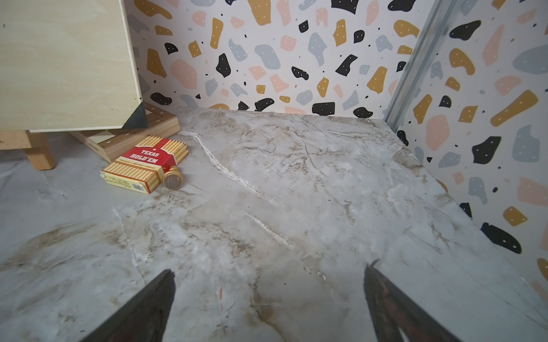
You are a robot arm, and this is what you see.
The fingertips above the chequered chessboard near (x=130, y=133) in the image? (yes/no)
no
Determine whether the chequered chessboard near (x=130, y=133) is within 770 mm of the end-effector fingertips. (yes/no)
yes
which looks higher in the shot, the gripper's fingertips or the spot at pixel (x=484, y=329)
the gripper's fingertips
